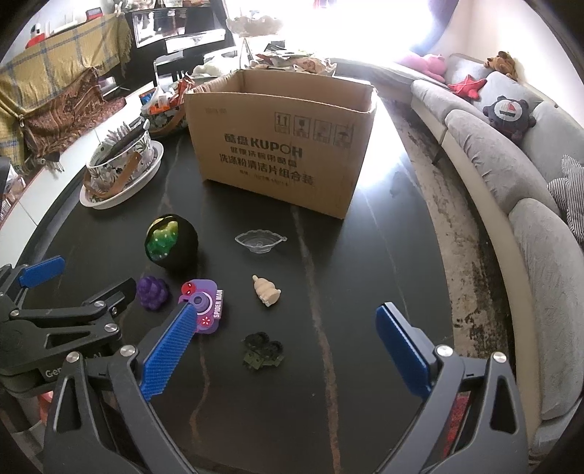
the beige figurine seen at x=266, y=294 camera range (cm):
21
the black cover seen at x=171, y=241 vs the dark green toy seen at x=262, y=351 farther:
black cover
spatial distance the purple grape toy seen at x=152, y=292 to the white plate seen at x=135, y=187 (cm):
23
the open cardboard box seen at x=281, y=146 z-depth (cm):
24
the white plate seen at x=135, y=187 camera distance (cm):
32
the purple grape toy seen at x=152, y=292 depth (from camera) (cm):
20
